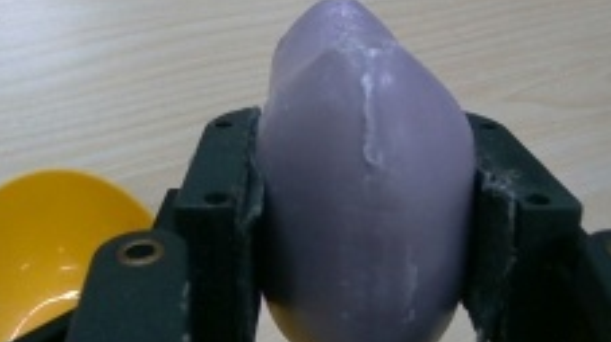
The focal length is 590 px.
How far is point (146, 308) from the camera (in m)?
0.06
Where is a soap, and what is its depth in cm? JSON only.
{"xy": [364, 141], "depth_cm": 7.4}
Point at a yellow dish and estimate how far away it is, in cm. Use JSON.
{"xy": [1, 276], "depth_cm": 17.4}
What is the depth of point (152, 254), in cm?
7.2
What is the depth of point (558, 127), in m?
0.33
